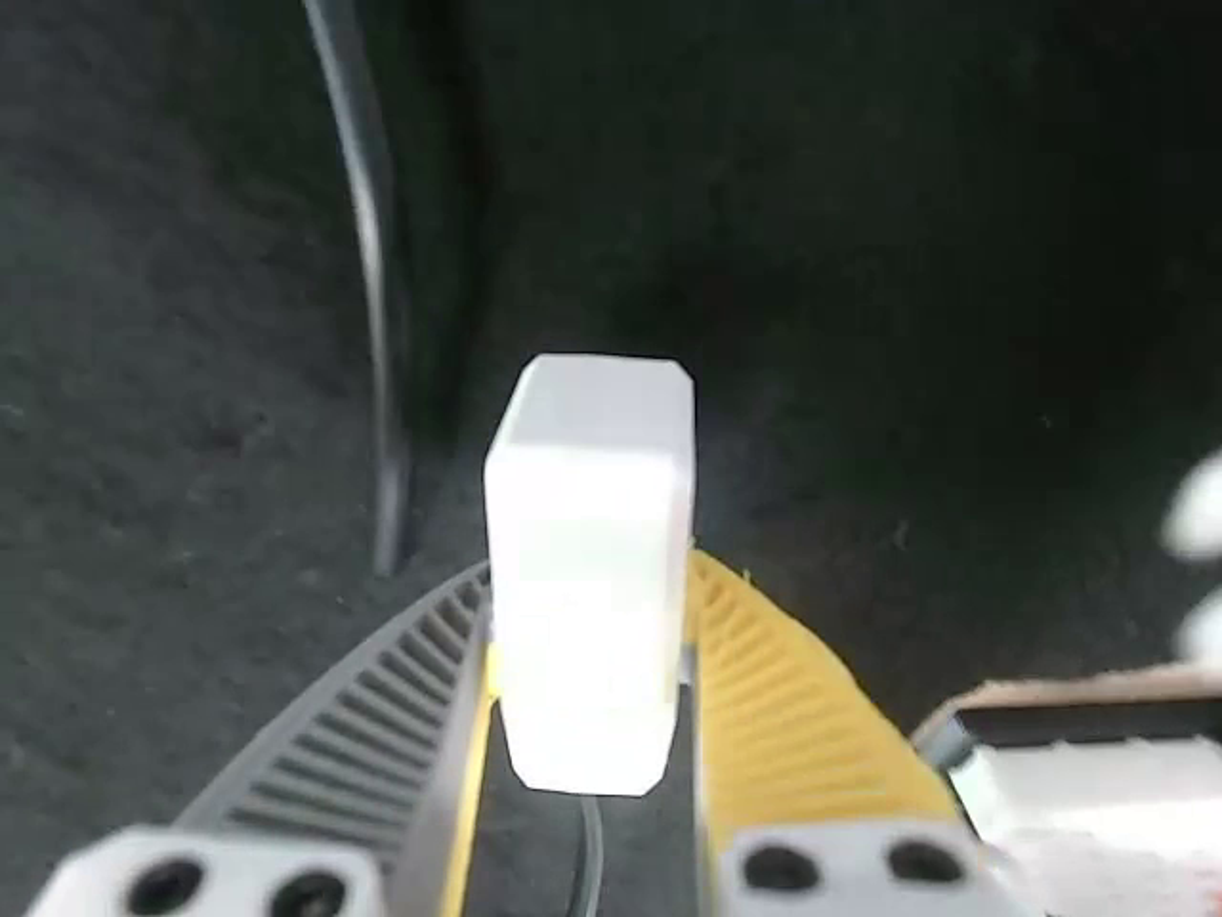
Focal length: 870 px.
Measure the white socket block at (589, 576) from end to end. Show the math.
True size ~ 5.9 cm
Opposite edges: (589, 356), (589, 793)
Size in the image = 793 - 356 = 437 px
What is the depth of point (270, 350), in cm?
12.4
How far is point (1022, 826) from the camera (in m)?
0.164
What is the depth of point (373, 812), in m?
0.084
